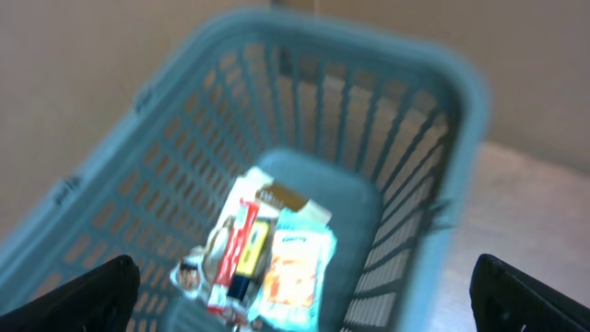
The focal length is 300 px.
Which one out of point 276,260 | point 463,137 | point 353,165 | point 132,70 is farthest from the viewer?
point 353,165

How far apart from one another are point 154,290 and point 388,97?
14.64 inches

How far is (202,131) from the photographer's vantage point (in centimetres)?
35.4

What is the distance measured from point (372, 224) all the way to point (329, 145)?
0.137m

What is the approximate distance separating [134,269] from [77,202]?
0.649ft

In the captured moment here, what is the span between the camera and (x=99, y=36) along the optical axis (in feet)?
0.992

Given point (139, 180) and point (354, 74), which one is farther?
point (354, 74)

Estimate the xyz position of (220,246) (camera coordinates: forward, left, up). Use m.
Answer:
(0.431, 0.109, -0.115)

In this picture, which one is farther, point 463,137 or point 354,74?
point 354,74

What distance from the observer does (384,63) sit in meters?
0.293

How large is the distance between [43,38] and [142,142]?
122mm

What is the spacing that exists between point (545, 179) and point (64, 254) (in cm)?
67.7

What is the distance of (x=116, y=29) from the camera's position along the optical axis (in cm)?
31.4

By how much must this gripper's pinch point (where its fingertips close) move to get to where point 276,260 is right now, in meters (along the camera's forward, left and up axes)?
(0.225, 0.020, -0.066)

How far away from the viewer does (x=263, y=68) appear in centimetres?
36.6

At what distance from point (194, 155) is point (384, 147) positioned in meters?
0.241

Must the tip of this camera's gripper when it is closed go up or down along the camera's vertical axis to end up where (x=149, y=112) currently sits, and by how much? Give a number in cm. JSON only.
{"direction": "up", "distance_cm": 8.4}

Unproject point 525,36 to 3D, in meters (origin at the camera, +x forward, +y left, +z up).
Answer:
(0.400, -0.309, 0.176)

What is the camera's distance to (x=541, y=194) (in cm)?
49.6

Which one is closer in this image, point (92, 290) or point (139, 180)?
point (92, 290)

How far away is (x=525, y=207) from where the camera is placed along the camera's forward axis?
19.20 inches

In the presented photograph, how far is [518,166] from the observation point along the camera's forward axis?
523 mm

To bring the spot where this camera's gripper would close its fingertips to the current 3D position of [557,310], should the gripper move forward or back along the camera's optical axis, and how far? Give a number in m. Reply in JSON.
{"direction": "back", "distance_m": 0.041}

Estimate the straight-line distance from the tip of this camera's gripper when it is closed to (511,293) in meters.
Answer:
0.057

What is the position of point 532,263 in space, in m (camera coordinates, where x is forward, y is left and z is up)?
(0.447, -0.357, -0.145)

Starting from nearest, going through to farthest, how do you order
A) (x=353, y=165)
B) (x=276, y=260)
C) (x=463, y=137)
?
1. (x=463, y=137)
2. (x=276, y=260)
3. (x=353, y=165)

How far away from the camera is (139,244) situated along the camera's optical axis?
13.10 inches
